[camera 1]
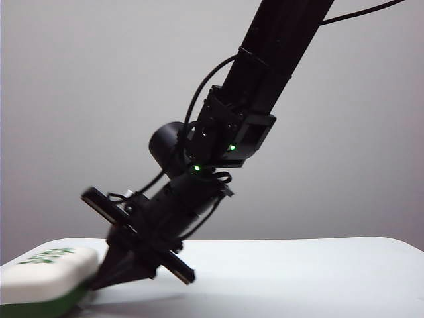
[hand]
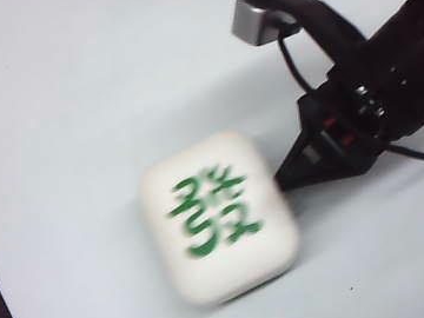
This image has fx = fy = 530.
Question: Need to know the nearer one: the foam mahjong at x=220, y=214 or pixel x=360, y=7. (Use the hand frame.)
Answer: foam mahjong at x=220, y=214

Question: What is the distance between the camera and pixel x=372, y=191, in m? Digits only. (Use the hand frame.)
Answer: 0.391

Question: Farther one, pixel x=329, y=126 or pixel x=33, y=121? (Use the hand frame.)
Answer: pixel x=33, y=121

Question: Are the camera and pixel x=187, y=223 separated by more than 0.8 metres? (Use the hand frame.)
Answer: no

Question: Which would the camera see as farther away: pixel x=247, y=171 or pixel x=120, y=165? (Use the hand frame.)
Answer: pixel x=120, y=165

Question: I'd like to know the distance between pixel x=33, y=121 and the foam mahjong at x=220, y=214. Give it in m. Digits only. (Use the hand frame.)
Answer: 0.187

